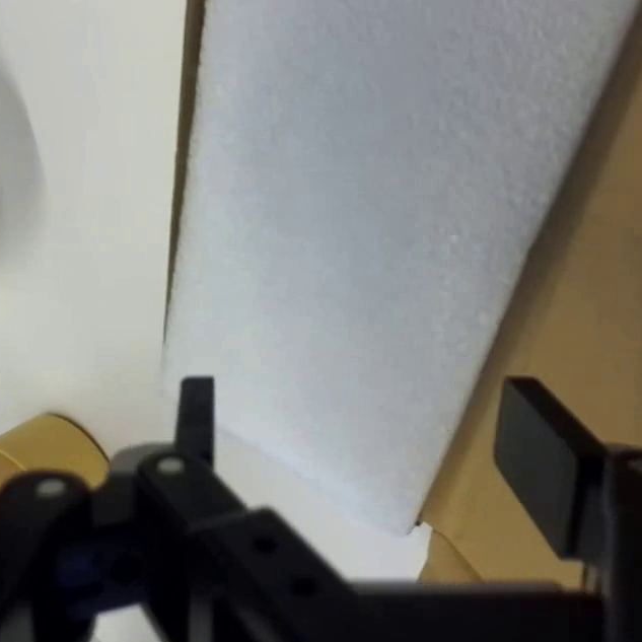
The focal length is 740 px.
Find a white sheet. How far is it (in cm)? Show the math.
Position in the image: (364, 201)
Edge pixels: (195, 109), (527, 253)
Size in the image = √((527 − 195)² + (253 − 109)²) = 362 px
Actual size ≈ 12.0 cm
Distance from the camera = focal length × actual size / size in the image = 740 × 12.0 / 362 = 24.5 cm
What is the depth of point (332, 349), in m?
0.273
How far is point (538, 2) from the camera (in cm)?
19.7
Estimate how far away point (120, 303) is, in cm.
38.7
